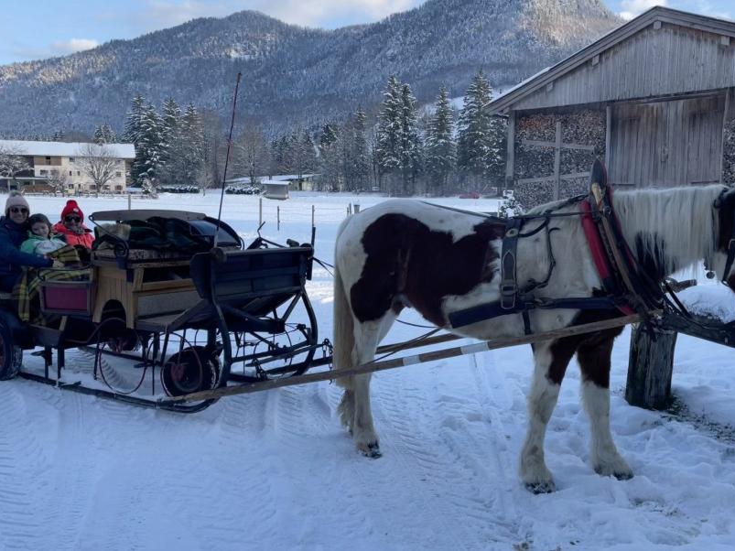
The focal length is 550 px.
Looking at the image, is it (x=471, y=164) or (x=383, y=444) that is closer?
(x=383, y=444)

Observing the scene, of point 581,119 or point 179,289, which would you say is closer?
point 179,289

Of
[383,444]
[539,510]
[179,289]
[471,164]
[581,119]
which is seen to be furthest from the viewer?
[471,164]

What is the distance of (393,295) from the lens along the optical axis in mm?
4262

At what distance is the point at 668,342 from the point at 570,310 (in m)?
1.85

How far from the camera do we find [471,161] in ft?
169

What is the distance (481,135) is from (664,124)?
39.2 meters

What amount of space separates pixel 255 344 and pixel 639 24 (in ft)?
38.9

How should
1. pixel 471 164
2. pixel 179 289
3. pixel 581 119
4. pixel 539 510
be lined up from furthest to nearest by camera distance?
pixel 471 164 → pixel 581 119 → pixel 179 289 → pixel 539 510

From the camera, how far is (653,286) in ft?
11.0

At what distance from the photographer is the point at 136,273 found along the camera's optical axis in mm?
4859

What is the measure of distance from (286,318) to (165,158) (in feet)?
174

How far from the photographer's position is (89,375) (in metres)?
5.84

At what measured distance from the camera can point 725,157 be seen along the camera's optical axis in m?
11.8

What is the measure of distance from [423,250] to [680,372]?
3377 mm

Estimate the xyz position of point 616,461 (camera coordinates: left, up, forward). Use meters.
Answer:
(-1.68, -1.26, 3.71)

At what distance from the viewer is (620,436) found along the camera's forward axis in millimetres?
4331

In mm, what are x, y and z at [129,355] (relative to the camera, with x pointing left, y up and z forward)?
(2738, -922, 6435)

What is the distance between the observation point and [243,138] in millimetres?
68360

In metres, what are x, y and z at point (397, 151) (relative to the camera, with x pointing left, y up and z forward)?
(-3.01, 12.29, 54.76)

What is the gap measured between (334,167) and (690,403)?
209 feet

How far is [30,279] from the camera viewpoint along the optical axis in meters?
5.66

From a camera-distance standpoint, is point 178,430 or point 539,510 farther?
point 178,430
